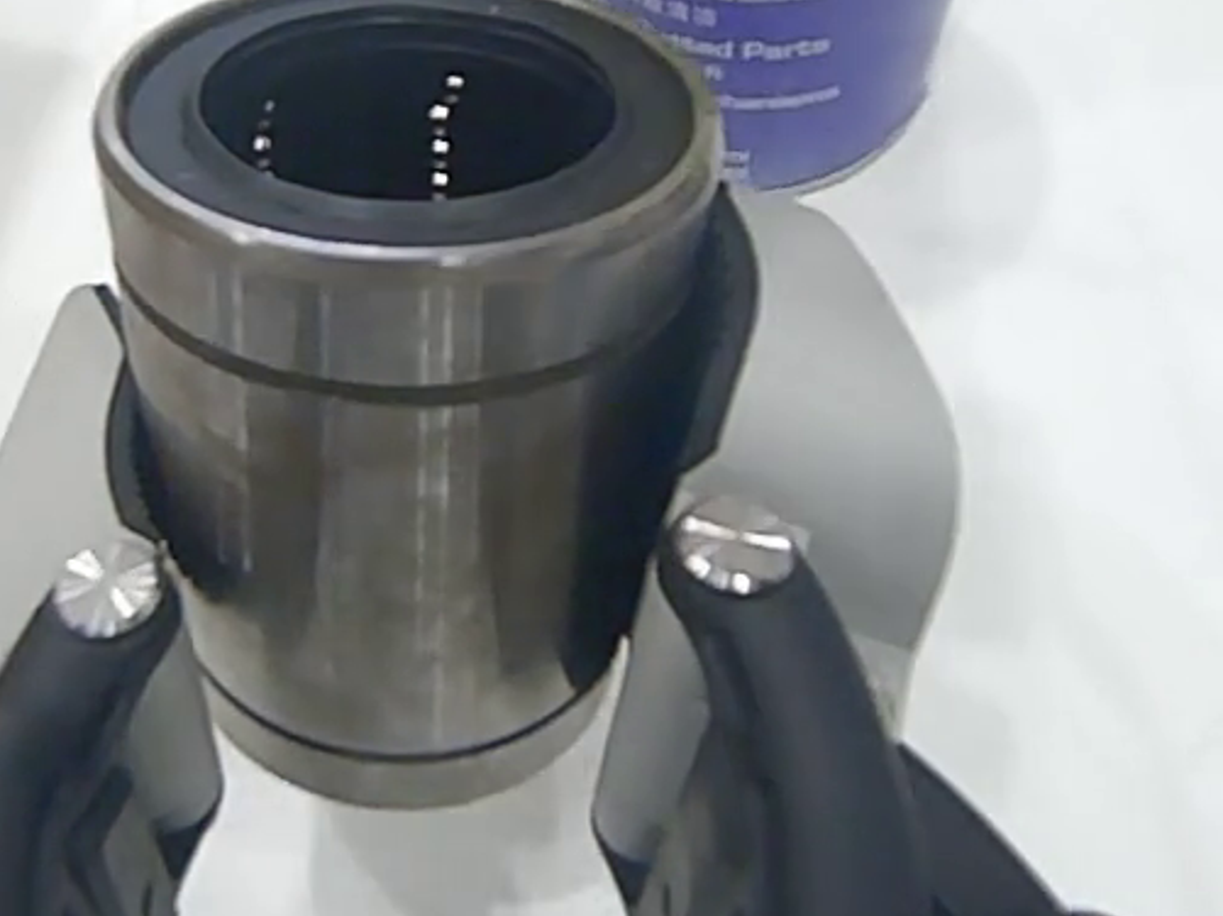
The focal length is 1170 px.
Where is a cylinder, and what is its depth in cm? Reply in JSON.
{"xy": [404, 223], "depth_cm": 8.6}
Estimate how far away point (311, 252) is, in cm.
8.4
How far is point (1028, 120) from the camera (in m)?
0.203
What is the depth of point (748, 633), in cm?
8.1
